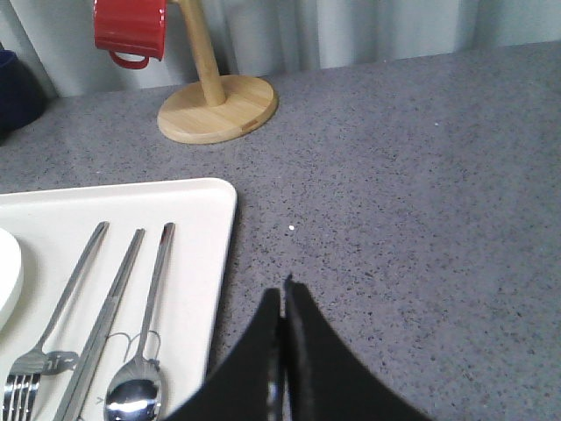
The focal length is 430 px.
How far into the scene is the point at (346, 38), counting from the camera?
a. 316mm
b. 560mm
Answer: b
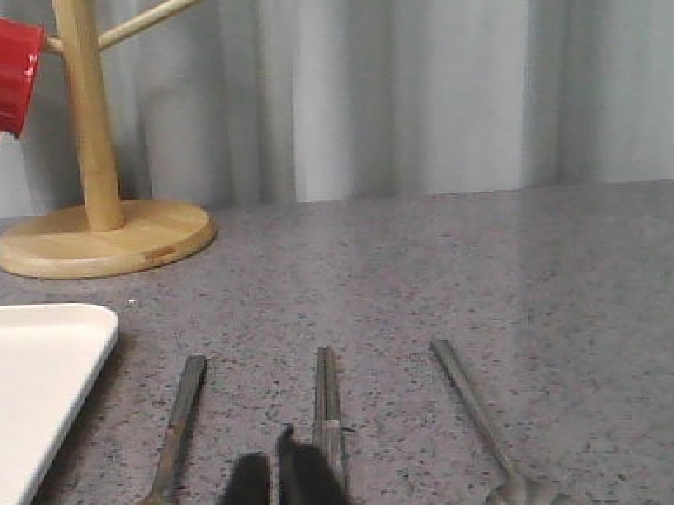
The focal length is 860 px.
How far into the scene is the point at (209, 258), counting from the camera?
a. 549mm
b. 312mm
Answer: a
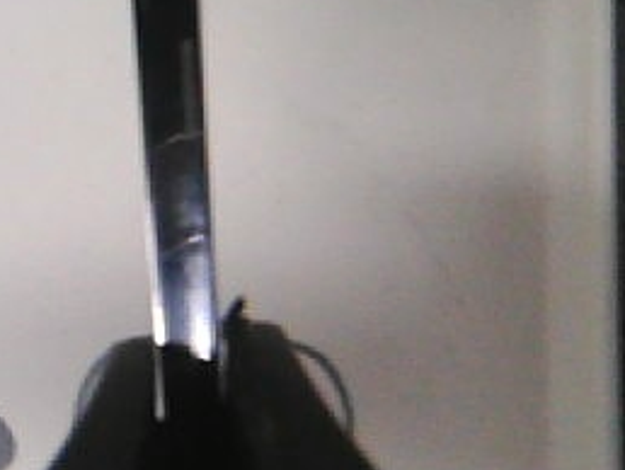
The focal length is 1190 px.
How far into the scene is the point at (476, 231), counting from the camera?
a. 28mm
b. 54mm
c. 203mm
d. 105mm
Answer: c
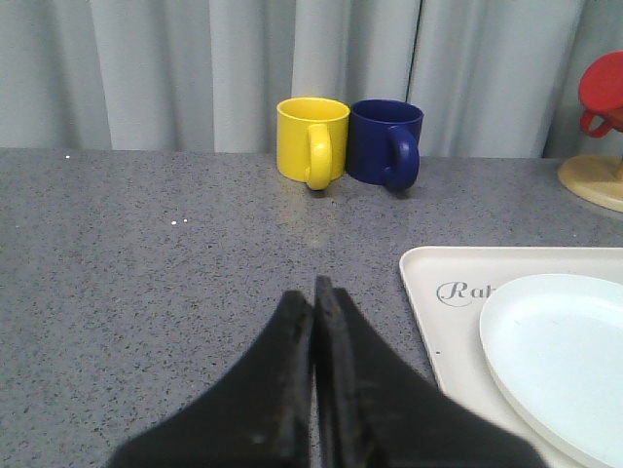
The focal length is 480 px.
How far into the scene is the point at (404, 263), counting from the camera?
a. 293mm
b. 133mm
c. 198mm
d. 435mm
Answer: d
